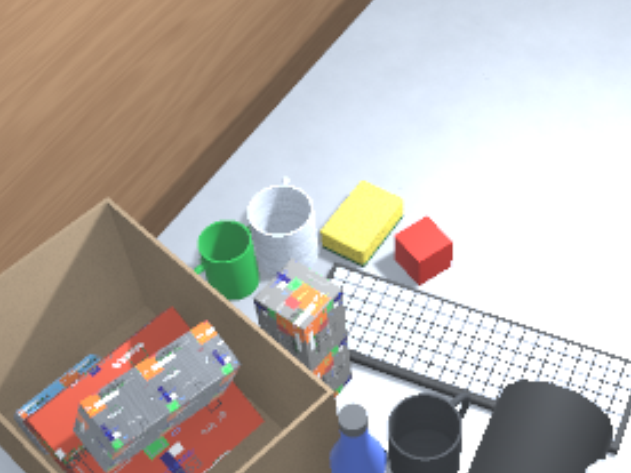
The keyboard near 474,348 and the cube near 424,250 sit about 0.15 m from each other.
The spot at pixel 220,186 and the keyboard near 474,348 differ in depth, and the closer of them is the keyboard near 474,348.
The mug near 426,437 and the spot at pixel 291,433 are 0.27 m apart.
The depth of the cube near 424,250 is 1.47 m.
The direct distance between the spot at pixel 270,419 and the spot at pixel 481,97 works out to 0.61 m.
